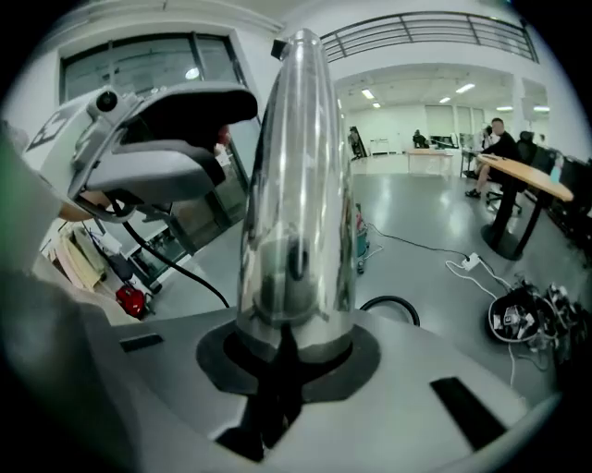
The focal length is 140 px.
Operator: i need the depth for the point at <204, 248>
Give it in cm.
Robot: 225.8 cm
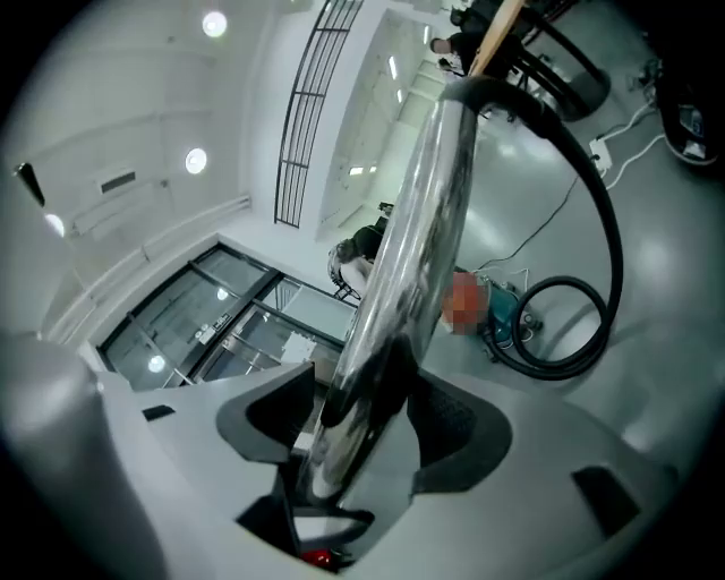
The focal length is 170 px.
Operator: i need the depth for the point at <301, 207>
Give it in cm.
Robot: 390.8 cm
